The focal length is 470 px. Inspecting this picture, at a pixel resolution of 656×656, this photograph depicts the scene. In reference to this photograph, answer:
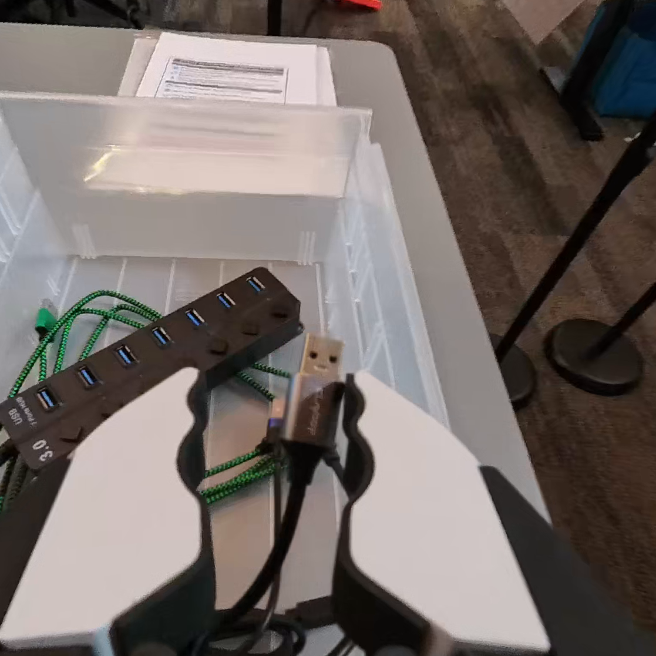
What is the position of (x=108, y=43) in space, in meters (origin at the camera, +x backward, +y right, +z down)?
(-0.557, -0.248, -0.304)

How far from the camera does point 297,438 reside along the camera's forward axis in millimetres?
123

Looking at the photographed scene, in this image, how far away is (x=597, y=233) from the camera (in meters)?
1.729

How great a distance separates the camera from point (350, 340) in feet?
0.875

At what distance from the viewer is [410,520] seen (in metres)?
0.079

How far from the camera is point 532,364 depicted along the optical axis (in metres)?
1.274

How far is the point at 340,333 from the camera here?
0.291m

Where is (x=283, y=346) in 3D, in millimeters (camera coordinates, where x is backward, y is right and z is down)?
(-305, -31, 16)

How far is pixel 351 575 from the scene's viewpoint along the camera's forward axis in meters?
0.068

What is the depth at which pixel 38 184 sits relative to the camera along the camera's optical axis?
294 mm

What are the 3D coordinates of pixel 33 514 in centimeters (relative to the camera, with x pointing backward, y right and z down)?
(-7.1, -5.1, 3.2)

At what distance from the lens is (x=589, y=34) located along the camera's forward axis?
224.7 centimetres
